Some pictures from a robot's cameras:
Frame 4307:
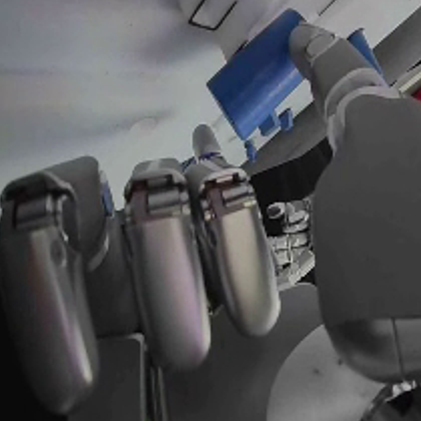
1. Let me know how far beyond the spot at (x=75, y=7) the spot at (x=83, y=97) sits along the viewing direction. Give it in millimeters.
Looks like 50 mm.
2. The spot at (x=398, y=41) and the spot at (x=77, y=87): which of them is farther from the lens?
It would be the spot at (x=398, y=41).
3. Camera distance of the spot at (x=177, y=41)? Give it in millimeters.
About 136 mm.
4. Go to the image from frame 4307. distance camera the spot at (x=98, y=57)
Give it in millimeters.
122 mm.
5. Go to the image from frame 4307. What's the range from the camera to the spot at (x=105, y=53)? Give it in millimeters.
The camera is 122 mm from the spot at (x=105, y=53).
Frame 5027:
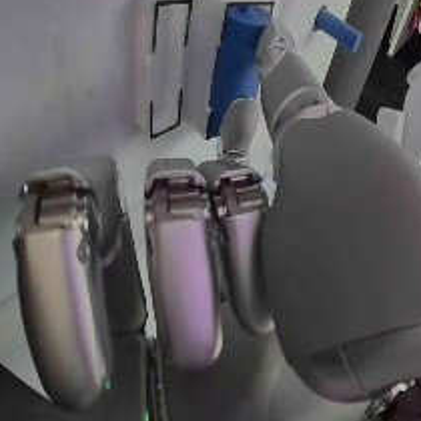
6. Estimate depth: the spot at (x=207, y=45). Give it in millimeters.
The spot at (x=207, y=45) sits about 128 mm away.
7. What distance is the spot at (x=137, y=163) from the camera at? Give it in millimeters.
150 mm, roughly.
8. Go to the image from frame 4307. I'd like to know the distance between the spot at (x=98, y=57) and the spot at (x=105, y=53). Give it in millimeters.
Roughly 3 mm.
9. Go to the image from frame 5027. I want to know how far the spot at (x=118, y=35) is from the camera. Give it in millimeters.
About 99 mm from the camera.
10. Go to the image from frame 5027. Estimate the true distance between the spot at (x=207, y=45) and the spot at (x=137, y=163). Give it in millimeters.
About 64 mm, straight-line.
